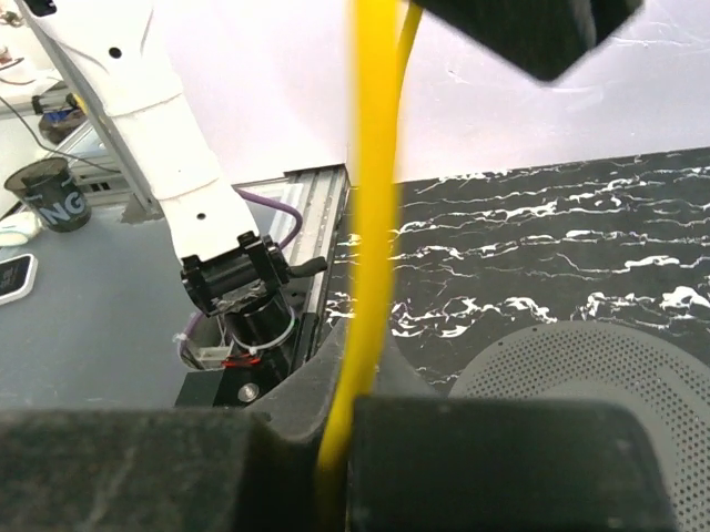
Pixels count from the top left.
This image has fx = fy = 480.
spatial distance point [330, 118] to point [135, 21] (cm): 40
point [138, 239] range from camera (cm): 72
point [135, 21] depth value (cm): 30
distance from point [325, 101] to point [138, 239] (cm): 34
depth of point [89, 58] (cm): 30
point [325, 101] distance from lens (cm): 66
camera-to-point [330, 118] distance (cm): 68
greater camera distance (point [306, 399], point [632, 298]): point [632, 298]
